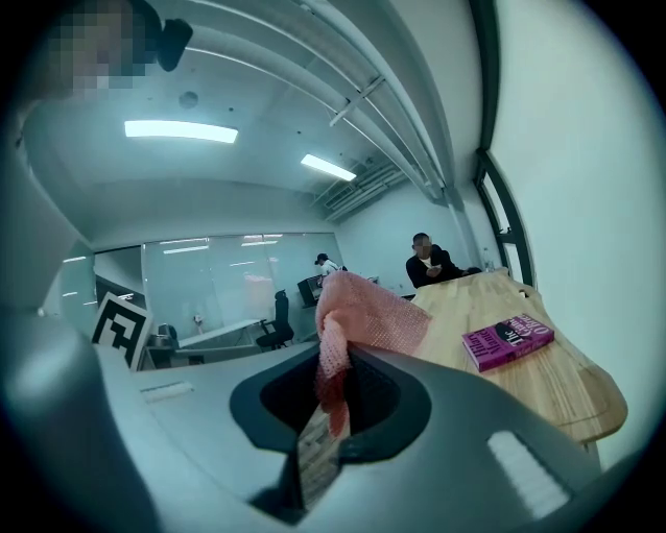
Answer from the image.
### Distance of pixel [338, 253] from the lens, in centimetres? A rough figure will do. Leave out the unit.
455

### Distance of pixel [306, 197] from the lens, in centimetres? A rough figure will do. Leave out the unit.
414

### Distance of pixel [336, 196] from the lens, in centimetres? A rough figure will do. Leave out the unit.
382

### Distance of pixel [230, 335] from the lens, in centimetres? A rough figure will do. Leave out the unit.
213

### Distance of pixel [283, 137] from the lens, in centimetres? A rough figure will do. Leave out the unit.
197

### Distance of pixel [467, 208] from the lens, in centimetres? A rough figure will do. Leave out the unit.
171

